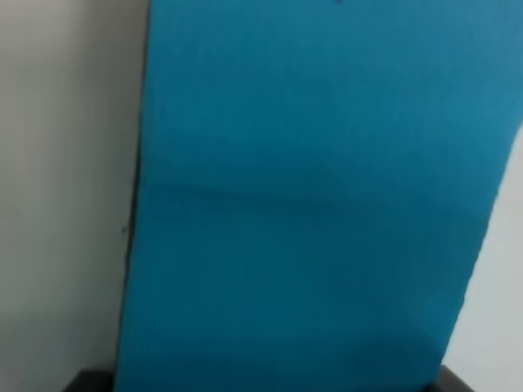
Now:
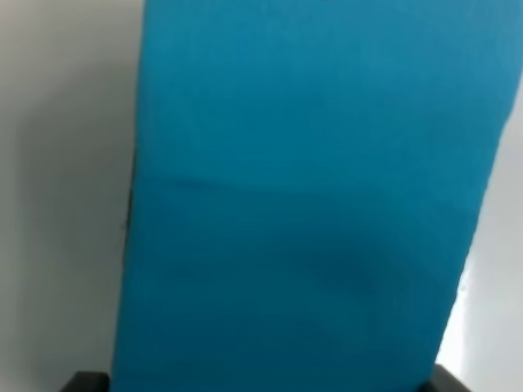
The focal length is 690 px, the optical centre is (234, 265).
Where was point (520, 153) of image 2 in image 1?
out of view
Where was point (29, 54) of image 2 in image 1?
out of view
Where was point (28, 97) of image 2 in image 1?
out of view
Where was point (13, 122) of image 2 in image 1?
out of view
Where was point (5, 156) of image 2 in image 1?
out of view
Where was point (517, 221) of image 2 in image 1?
out of view
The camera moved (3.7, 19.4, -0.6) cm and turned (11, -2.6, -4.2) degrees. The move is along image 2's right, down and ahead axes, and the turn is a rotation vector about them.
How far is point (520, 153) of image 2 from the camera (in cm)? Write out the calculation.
In image 1: out of view, so can't triangulate
Depth ≈ 15.1 cm
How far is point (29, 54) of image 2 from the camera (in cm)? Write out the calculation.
In image 1: out of view, so can't triangulate
Depth ≈ 13.5 cm
